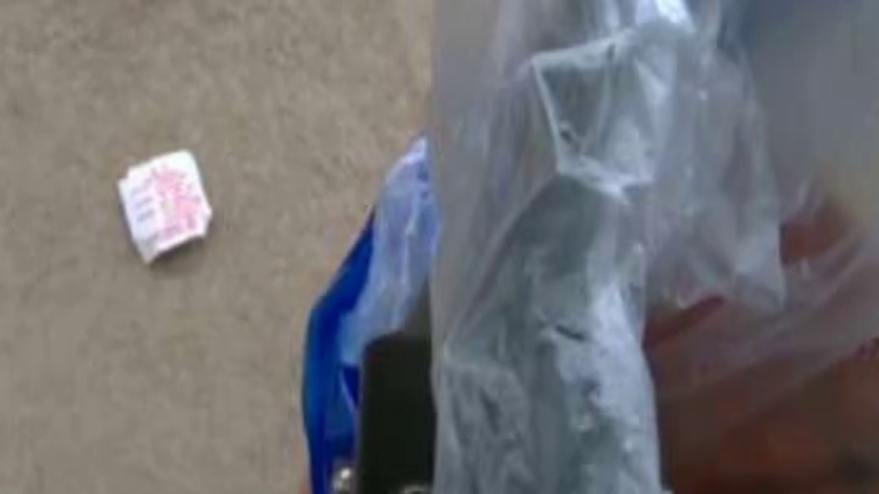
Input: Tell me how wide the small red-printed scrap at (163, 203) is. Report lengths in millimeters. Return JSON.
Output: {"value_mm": 48}
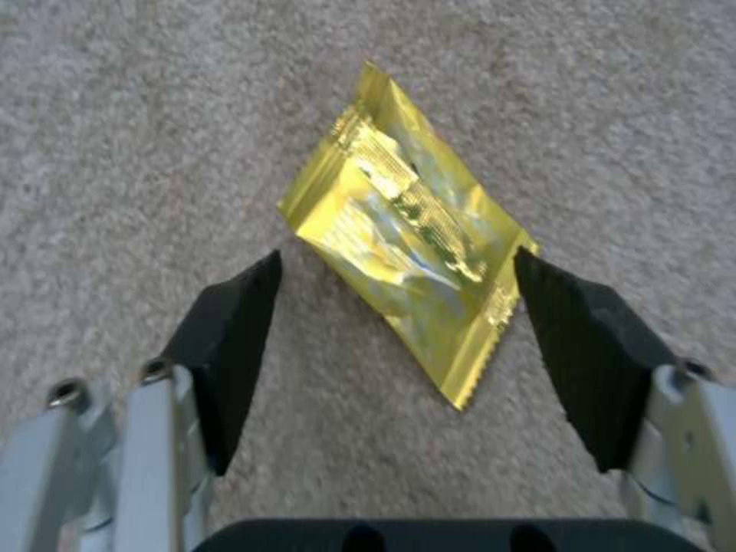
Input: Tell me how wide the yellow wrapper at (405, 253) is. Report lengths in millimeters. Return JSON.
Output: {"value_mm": 50}
